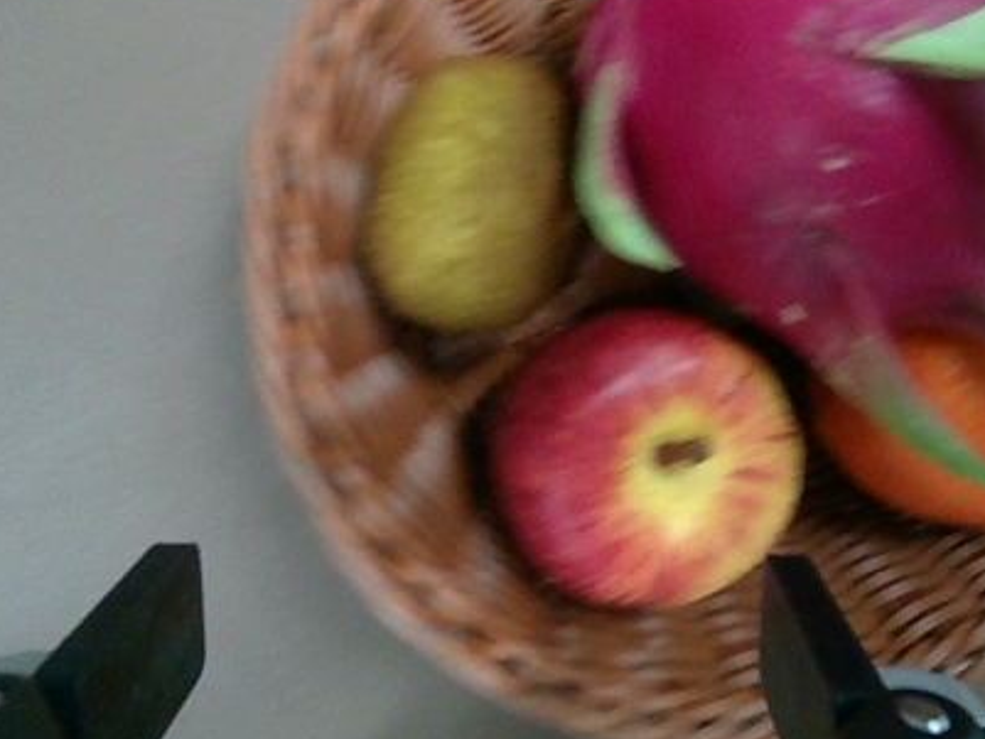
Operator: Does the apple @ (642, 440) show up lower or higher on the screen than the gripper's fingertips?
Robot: higher
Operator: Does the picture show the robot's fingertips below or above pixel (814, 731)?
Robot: above
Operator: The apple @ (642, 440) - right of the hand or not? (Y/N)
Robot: Y
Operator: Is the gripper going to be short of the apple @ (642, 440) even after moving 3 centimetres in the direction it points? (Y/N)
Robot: Y
